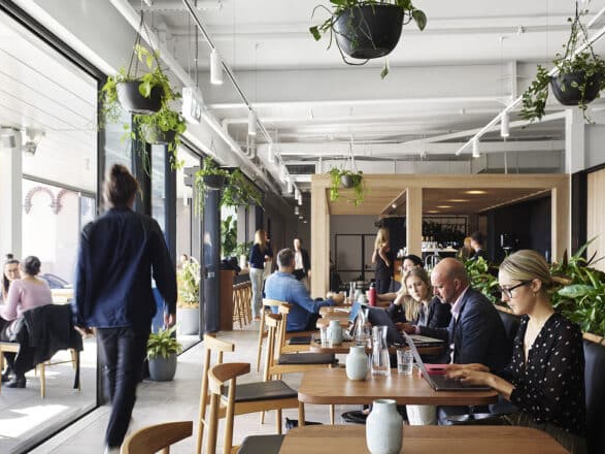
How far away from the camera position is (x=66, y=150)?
7.91 metres

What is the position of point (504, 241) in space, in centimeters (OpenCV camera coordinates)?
(465, 34, 1503)

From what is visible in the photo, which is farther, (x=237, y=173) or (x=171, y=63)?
(x=237, y=173)

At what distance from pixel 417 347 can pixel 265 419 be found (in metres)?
1.87

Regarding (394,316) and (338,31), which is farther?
(394,316)

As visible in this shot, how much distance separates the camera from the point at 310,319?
22.1 ft

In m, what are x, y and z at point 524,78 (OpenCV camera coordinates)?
(2.92, -1.95, 8.59)

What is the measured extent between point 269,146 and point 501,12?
16.5ft

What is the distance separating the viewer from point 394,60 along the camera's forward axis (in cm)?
845

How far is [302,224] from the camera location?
2974 cm

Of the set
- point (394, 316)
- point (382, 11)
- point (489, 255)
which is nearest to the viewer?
point (382, 11)

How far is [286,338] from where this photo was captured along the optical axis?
21.3 ft

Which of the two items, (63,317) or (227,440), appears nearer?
(227,440)

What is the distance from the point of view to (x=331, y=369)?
3.31 metres

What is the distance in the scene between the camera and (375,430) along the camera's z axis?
1.87 metres

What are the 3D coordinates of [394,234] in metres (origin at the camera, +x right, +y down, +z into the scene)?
(2.45, 0.21, 17.59)

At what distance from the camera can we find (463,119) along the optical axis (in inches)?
482

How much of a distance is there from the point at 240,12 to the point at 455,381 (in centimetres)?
501

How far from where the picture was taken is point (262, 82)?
895 centimetres

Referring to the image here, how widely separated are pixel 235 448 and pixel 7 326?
3706 millimetres

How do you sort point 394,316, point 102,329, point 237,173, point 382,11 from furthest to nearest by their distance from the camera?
1. point 237,173
2. point 394,316
3. point 102,329
4. point 382,11

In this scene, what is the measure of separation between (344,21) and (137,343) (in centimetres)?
233

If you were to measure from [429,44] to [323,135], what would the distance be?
20.1ft
